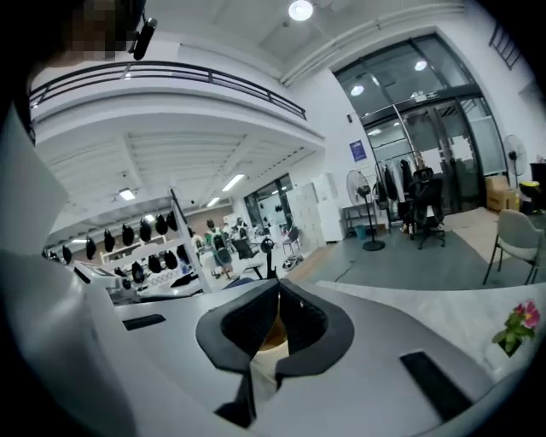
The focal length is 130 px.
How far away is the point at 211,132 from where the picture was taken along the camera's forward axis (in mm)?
1711

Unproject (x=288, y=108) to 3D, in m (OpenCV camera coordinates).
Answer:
(0.218, -2.739, 2.680)

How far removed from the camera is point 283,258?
3.67 metres

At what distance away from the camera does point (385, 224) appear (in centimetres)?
253.2

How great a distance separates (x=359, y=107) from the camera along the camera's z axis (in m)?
2.38

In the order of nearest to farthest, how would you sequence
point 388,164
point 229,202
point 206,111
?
point 206,111
point 388,164
point 229,202

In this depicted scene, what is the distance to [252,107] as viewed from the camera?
1487 mm

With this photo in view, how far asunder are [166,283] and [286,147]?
11.829 ft

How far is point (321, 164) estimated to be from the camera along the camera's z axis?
328.9 centimetres

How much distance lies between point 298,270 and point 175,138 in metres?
3.18

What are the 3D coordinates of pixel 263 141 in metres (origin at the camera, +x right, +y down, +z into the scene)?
(-0.364, -1.647, 2.535)

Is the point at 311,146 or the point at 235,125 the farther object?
the point at 311,146

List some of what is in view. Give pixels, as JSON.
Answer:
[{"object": "container", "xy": [271, 341]}]

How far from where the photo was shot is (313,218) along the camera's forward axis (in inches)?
133.78

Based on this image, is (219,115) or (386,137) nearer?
(219,115)

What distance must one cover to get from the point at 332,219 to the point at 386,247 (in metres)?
1.38

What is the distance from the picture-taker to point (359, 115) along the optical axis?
2.44 meters

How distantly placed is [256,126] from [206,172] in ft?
6.78
